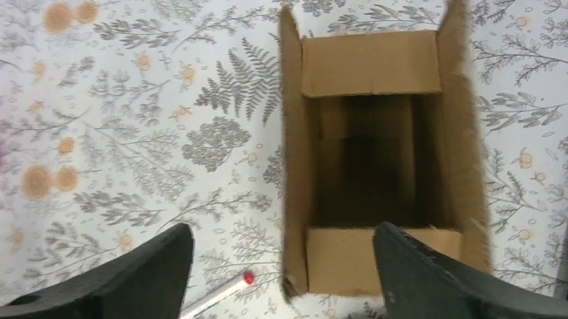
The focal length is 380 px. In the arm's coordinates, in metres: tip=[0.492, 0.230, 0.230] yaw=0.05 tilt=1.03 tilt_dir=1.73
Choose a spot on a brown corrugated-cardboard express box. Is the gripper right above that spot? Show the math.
Brown corrugated-cardboard express box: pixel (385, 149)
Where the gripper would land: (308, 234)
Error right in the image ≈ 0.058 m
Error up in the image ≈ 0.082 m
Image right, in the arm's axes = (cos(yaw), sin(yaw)) = (cos(0.05), sin(0.05)) = (0.999, 0.050)
Image up, in the arm's axes = (-sin(yaw), cos(yaw)) = (-0.050, 0.999)
Move = error right * image right + error up * image up = 0.058 * (0.999, 0.050) + 0.082 * (-0.050, 0.999) = (0.054, 0.085) m
Target = tip + move = (0.492, 0.230) + (0.054, 0.085) = (0.546, 0.315) m
Length of the move = sqrt(0.054^2 + 0.085^2) = 0.101 m
Lined up (within 0.02 m)? 0.101 >= 0.02, so no
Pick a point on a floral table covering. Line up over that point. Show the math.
Floral table covering: pixel (125, 73)
Where the gripper would land: (308, 234)
Error right in the image ≈ -0.226 m
Error up in the image ≈ 0.185 m
Image right, in the arm's axes = (cos(yaw), sin(yaw)) = (cos(0.05), sin(0.05)) = (0.999, 0.050)
Image up, in the arm's axes = (-sin(yaw), cos(yaw)) = (-0.050, 0.999)
Move = error right * image right + error up * image up = -0.226 * (0.999, 0.050) + 0.185 * (-0.050, 0.999) = (-0.235, 0.174) m
Target = tip + move = (0.492, 0.230) + (-0.235, 0.174) = (0.257, 0.404) m
Length of the move = sqrt((-0.235)^2 + 0.174^2) = 0.292 m
Already lined up (within 0.02 m)? 0.292 >= 0.02, so no
